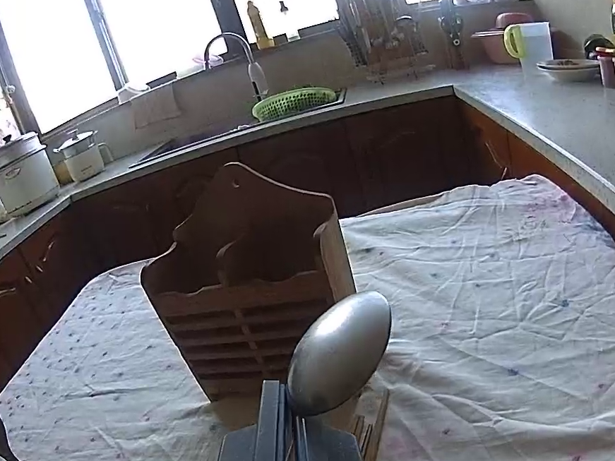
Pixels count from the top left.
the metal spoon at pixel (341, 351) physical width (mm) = 21
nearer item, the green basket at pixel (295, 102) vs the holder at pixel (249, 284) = holder
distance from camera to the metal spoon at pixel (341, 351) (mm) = 112
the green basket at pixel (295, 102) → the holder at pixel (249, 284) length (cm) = 126
